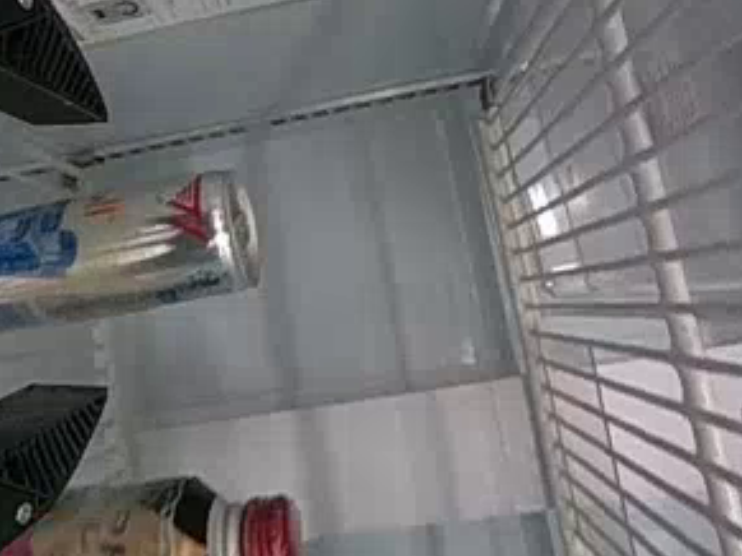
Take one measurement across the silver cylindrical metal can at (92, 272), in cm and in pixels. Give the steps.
Actual span ~ 5.1 cm
Edge pixels: (77, 196), (102, 316)
Apparent span = sqrt((102 - 77)**2 + (316 - 196)**2) = 123 px
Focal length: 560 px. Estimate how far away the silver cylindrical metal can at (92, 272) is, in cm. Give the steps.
Depth = focal length * actual span / apparent span = 560 * 5.1 / 123 = 23.2 cm
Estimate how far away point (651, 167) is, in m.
0.183
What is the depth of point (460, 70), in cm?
33.2
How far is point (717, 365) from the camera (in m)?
0.159
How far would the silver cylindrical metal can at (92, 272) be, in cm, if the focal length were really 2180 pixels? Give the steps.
Depth = focal length * actual span / apparent span = 2180 * 5.1 / 123 = 90.4 cm
